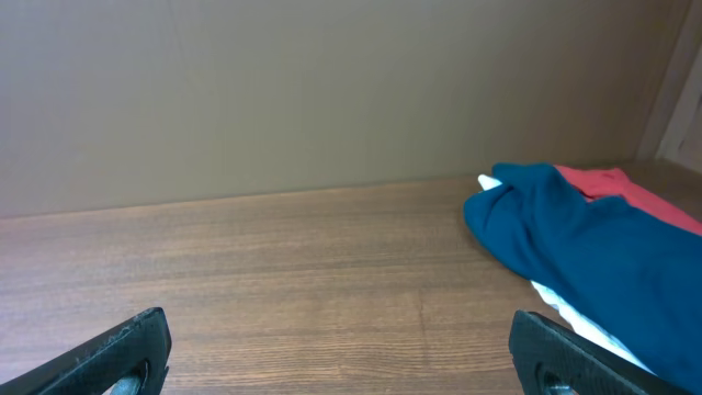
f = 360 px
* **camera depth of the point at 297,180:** 63 cm
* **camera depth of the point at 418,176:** 63 cm
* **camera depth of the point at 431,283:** 39 cm
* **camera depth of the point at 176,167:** 62 cm
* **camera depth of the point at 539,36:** 53 cm
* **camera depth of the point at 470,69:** 55 cm
